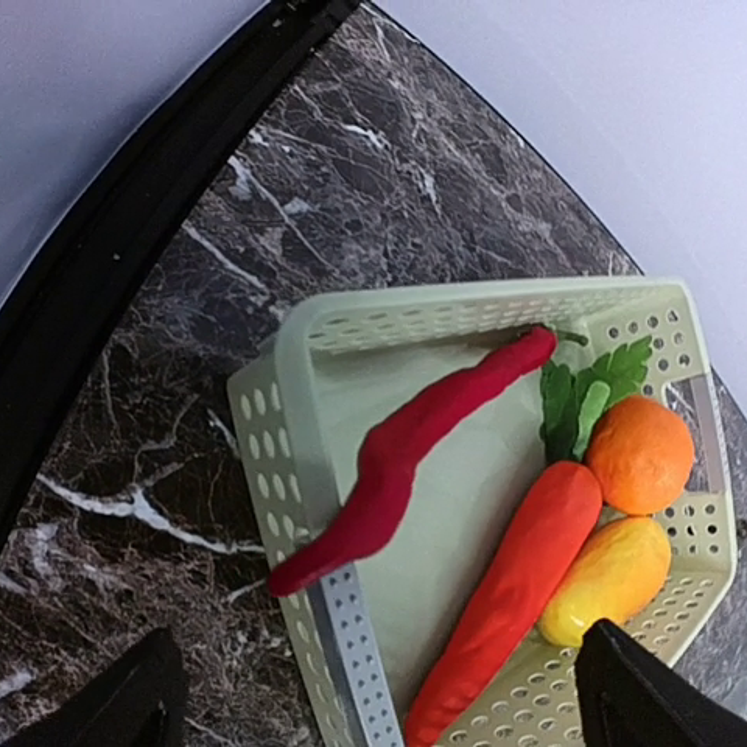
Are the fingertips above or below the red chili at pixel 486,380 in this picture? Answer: below
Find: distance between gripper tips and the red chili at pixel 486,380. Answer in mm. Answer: 162
